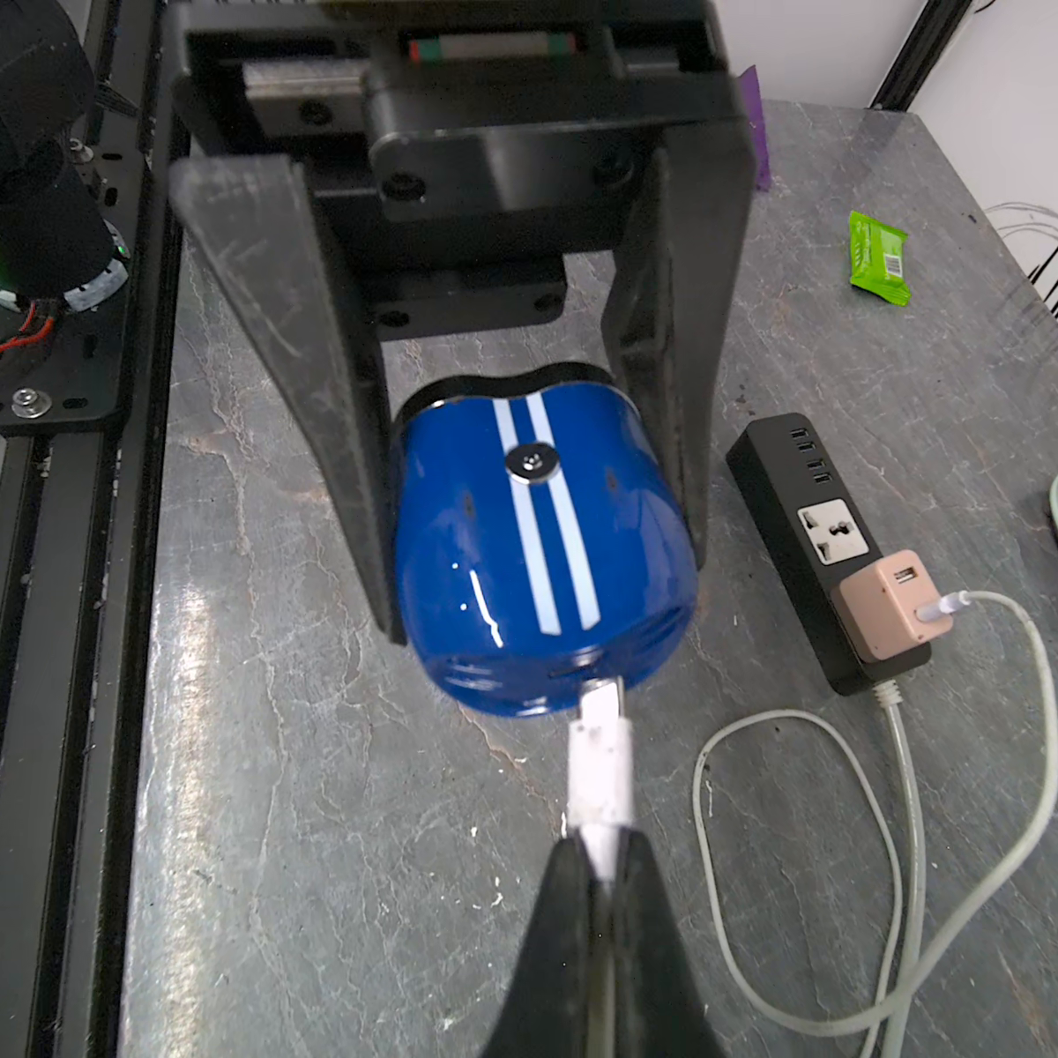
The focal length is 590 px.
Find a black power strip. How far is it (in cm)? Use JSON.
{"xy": [806, 516], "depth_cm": 34.6}
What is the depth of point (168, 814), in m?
0.245
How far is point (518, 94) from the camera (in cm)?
10.4
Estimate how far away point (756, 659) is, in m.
0.333
